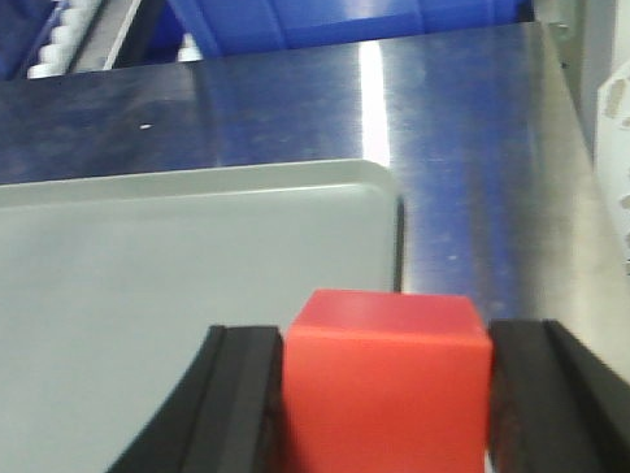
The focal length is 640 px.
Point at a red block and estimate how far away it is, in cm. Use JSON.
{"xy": [387, 370], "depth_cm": 9.9}
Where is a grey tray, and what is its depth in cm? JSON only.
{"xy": [101, 278], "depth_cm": 40.7}
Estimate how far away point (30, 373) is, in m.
0.36
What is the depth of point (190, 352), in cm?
35.5
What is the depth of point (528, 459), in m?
0.08
